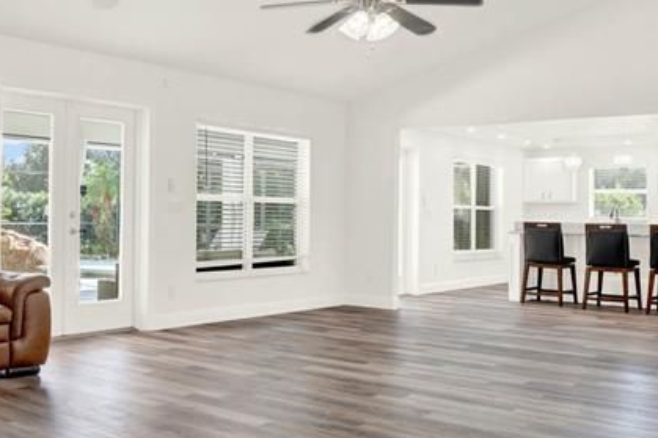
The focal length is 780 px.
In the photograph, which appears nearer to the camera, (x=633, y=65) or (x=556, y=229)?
(x=633, y=65)

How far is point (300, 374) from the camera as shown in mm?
5315

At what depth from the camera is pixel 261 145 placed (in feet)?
28.3

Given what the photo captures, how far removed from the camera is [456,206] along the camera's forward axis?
12156mm

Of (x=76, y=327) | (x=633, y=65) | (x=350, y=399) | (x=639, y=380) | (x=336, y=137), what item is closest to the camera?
(x=350, y=399)

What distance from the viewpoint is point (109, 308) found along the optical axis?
22.7 feet

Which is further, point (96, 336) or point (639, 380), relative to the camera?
point (96, 336)

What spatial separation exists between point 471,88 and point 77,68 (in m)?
4.38

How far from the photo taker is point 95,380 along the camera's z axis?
15.9ft

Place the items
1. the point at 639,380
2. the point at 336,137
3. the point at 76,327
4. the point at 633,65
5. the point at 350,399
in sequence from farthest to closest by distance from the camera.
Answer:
the point at 336,137
the point at 633,65
the point at 76,327
the point at 639,380
the point at 350,399

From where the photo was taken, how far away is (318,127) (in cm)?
928

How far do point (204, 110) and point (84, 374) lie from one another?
348 centimetres

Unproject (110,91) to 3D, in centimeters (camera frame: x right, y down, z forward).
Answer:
(-195, -113, 678)

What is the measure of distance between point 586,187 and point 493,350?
23.2 ft

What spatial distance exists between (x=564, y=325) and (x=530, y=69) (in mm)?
2656

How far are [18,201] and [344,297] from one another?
4552 mm

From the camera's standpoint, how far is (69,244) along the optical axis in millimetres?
6486

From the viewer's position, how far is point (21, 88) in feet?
19.9

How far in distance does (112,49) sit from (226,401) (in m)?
3.59

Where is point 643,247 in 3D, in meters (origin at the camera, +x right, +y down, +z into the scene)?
(3.72, 0.37, 10.20)

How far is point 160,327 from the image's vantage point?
7.16 meters

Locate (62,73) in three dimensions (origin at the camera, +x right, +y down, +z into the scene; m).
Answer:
(-2.26, -1.23, 6.36)

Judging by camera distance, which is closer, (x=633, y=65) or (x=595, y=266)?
(x=633, y=65)
